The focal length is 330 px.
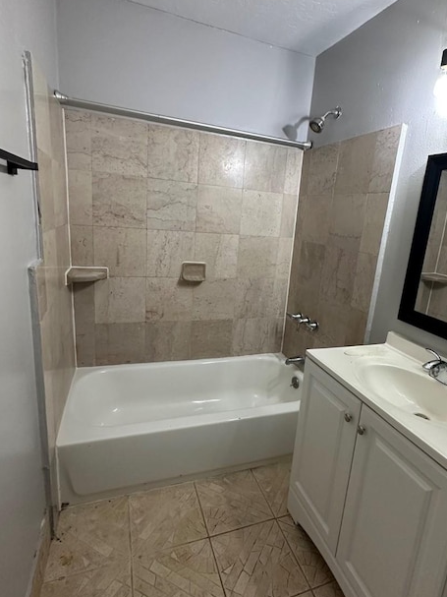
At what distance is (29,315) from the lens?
122cm

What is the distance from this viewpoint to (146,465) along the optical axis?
1697 mm

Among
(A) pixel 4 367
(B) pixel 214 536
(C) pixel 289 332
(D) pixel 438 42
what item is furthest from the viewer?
(C) pixel 289 332

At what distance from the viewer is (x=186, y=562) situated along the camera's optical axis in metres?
1.41

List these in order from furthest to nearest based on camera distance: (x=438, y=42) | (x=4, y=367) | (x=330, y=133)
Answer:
(x=330, y=133)
(x=438, y=42)
(x=4, y=367)

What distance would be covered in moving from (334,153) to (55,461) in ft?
7.01

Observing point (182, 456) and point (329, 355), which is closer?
point (329, 355)

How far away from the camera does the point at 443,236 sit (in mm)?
1263

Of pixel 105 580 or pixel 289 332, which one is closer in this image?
pixel 105 580

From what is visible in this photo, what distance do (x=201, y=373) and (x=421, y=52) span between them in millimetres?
2171

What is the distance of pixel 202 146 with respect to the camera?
2.04 metres

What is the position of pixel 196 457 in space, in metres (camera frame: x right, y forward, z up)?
(-0.13, 1.77, -0.83)

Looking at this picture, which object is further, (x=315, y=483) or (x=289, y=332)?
(x=289, y=332)

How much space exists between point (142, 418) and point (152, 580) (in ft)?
3.23

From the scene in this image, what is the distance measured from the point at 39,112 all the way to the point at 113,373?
152 cm

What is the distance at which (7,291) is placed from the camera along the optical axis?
39.7 inches

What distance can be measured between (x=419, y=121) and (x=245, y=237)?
3.94 ft

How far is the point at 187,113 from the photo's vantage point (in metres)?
1.97

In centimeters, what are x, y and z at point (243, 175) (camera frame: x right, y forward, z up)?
(14, 214, 81)

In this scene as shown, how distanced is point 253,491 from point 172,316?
1.16m

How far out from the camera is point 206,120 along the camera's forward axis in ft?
6.60

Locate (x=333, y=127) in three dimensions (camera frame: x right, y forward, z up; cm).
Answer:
(67, 190, 103)

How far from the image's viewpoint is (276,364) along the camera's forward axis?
2497mm
